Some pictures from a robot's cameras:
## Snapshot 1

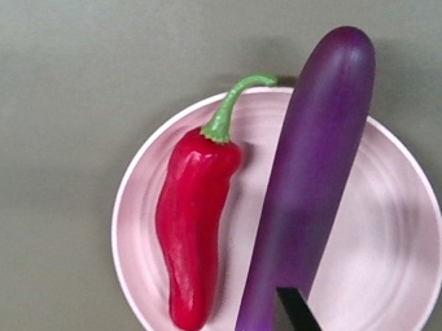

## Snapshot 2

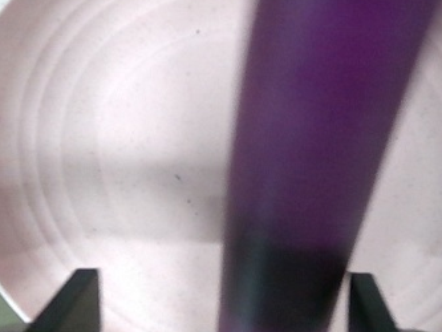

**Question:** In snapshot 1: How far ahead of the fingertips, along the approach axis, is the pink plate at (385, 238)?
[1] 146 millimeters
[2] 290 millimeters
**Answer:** [1]

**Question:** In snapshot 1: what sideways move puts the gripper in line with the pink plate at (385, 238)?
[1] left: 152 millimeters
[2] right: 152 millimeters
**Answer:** [2]

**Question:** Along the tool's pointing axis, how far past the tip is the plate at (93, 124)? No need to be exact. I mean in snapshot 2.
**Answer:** 22 millimeters

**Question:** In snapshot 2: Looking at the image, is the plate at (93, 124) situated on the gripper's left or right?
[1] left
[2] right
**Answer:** [1]

